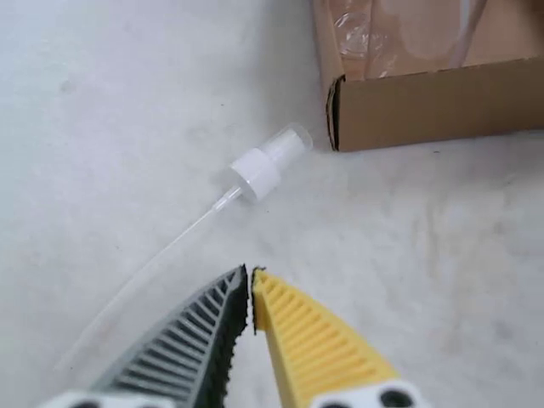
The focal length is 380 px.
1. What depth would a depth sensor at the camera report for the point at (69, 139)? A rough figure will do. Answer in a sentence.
I'd say 227 millimeters.
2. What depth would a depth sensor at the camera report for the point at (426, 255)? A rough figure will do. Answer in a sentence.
I'd say 174 millimeters.
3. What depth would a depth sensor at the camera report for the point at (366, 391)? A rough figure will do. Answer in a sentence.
I'd say 77 millimeters.
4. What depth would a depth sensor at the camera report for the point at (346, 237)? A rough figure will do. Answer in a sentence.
I'd say 182 millimeters.
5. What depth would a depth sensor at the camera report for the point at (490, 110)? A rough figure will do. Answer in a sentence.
I'd say 181 millimeters.
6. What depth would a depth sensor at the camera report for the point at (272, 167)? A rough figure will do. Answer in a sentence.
I'd say 191 millimeters.
